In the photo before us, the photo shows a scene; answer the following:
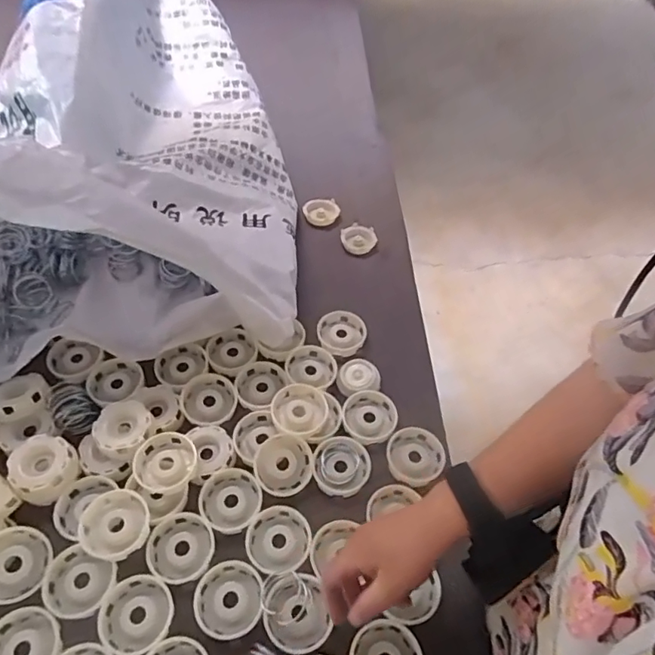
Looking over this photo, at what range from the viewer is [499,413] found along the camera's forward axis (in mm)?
1440

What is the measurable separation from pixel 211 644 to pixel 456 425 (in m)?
1.066

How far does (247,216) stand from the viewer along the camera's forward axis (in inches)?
27.94

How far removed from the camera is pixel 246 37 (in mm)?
1418

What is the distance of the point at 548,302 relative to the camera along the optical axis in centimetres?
168.3

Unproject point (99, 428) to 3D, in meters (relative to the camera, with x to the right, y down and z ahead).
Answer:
(-0.252, 0.113, 0.558)

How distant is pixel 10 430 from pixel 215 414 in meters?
0.229

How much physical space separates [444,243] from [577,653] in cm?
168.0

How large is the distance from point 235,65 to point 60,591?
2.558 feet

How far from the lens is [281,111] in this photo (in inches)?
65.95

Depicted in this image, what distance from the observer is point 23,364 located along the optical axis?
0.609m

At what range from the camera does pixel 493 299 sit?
1.692 meters

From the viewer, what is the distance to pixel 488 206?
80.31 inches

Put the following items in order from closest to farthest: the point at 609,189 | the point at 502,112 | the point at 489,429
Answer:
the point at 489,429 < the point at 609,189 < the point at 502,112

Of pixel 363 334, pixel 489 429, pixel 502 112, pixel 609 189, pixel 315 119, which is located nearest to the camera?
pixel 363 334

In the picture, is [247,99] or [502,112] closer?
[247,99]

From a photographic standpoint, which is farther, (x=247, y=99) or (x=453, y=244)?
(x=453, y=244)

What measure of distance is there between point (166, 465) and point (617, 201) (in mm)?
2045

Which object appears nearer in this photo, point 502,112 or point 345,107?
point 345,107

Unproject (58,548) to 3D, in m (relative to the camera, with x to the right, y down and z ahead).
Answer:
(-0.274, 0.225, 0.512)

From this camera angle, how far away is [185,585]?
0.492 meters

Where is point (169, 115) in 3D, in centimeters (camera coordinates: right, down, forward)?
(-24.8, -33.2, 79.1)

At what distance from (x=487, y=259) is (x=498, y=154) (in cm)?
72.3
